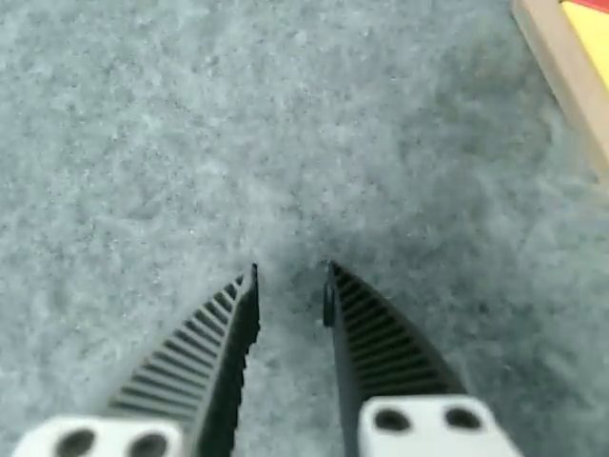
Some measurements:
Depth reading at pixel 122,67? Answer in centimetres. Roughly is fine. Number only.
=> 16
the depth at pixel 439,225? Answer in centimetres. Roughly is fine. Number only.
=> 14
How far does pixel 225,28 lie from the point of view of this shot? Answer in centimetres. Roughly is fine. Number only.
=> 16
